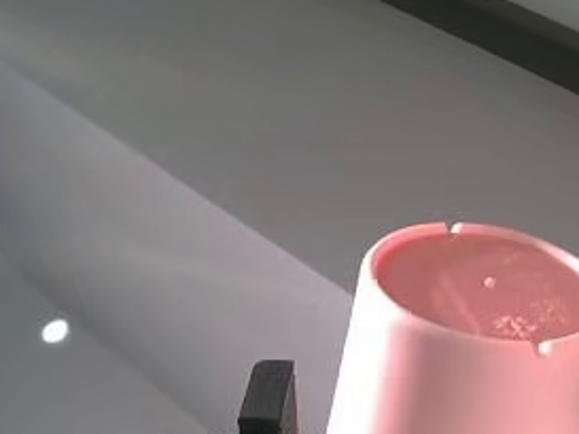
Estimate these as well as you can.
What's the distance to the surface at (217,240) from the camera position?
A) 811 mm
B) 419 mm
A) 811 mm
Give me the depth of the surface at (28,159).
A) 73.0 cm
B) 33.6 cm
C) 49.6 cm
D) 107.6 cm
D) 107.6 cm
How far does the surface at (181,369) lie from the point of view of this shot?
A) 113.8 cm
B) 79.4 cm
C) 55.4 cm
A) 113.8 cm
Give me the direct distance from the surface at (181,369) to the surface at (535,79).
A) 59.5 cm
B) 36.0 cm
A) 59.5 cm
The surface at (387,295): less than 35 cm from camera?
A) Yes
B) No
A) Yes
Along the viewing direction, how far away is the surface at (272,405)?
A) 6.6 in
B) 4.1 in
A) 6.6 in
